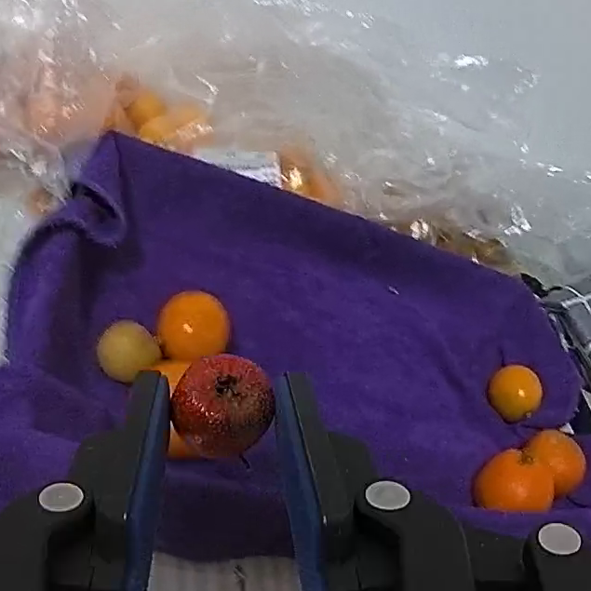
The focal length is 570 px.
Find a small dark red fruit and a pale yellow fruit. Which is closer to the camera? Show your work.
Small dark red fruit: at (221, 400), depth ≈ 11.5 cm
Pale yellow fruit: at (128, 350), depth ≈ 22.2 cm
Compare the depths: 11.5 < 22.2
Answer: small dark red fruit
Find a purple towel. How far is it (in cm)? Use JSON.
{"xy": [397, 329], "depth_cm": 33.9}
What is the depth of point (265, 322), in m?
0.297
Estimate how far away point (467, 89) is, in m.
0.384
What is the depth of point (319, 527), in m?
0.069
